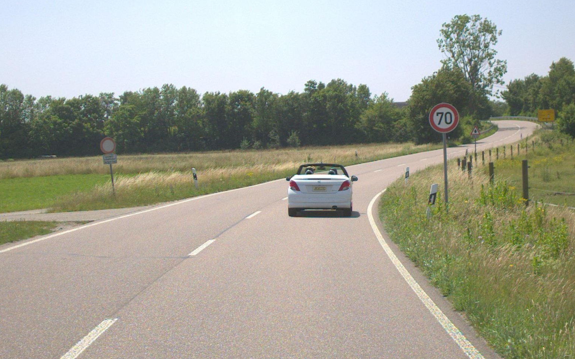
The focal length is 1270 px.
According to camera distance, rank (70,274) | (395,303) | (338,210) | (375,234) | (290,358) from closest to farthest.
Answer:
(290,358) < (395,303) < (70,274) < (375,234) < (338,210)

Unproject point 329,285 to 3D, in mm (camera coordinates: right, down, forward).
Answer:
(519, 1314, 15939)

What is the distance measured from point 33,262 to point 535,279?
884 cm

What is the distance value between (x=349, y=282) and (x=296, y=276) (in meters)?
1.06

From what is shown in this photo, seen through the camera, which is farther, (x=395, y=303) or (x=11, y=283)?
(x=11, y=283)

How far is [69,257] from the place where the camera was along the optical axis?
19809 mm

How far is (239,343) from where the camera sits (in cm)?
1084

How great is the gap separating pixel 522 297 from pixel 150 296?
13.9 feet

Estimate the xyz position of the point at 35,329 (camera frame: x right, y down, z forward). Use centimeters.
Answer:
(-233, 138, 1175)

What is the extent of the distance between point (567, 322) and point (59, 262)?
33.9 ft

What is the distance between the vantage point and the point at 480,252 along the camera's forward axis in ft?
54.0

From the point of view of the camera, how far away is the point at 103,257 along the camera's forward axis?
1992 cm

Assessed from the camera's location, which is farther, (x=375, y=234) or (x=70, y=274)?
(x=375, y=234)

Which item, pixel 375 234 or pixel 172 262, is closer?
pixel 172 262

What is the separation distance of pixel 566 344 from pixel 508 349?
3.06ft

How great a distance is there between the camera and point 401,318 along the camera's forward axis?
41.2 feet

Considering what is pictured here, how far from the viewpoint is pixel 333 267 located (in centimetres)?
1831

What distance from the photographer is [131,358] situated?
9965 millimetres

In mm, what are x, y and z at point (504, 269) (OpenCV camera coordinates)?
(2427, 1004, 14243)

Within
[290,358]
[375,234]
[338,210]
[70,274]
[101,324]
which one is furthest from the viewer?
[338,210]

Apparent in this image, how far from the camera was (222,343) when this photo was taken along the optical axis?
36.1 feet

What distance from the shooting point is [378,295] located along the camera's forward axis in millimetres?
14634

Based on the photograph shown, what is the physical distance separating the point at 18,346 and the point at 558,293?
4883mm
